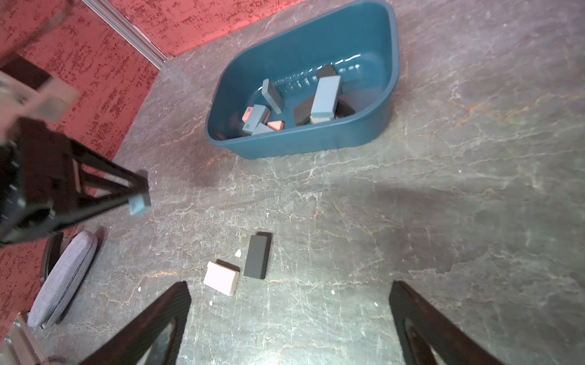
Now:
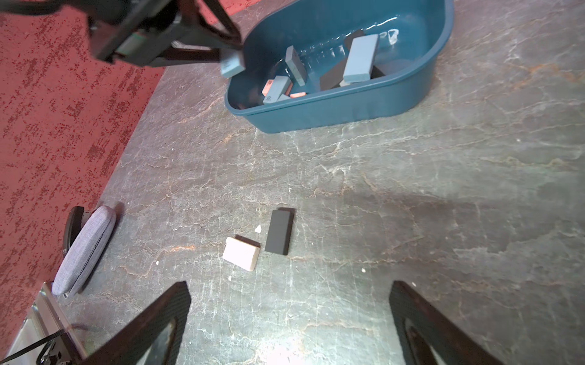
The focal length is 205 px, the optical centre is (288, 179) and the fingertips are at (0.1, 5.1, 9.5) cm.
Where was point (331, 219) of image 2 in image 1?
[305, 243]
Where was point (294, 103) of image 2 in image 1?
[268, 137]
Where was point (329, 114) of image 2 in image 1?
[301, 145]
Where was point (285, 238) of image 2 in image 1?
[262, 262]
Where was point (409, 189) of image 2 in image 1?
[371, 214]
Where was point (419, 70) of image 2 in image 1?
[376, 110]
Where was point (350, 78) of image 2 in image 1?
[317, 114]
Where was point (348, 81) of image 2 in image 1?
[316, 118]
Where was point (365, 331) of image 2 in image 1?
[334, 351]
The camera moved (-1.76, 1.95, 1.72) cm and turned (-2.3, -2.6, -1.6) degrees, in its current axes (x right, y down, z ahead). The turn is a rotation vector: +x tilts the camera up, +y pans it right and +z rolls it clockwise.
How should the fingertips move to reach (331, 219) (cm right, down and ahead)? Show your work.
Match in image 1: (305, 243)
Lens distortion: small
Corrected for the turn = (305, 243) rotated by (2.3, 2.6, 1.6) degrees = (312, 235)
Disparity in x = 312 - 331 = -19 px
Pixels from centre = 312 - 288 = 24 px
Depth = (focal length * move right - pixels from centre * move ahead) / disparity = (205 * (-1.76) - 24 * 1.72) / (-19) = (-360.8 - 41.28) / (-19) = -402.08 / (-19) = 21.2 cm
Right of the camera ~ 4.4 cm
Down from the camera ~ 3.9 cm
From the fingertips = (right, down, depth) - fingertips = (4.4, 3.9, 21.2) - (0.1, 5.1, 9.5) = (4.3, -1.2, 11.7) cm
If I closed now, would that point be between the fingertips? no
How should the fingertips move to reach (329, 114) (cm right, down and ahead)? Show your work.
Match in image 1: (301, 145)
Lens distortion: small, but non-square pixels can throw off triangulation
Depth ~ 22.4 cm
Right of the camera ~ 4.5 cm
Down from the camera ~ -6.6 cm
From the fingertips = (right, down, depth) - fingertips = (4.5, -6.6, 22.4) - (0.1, 5.1, 9.5) = (4.4, -11.7, 12.9) cm
If I closed now, would that point be between the fingertips? no
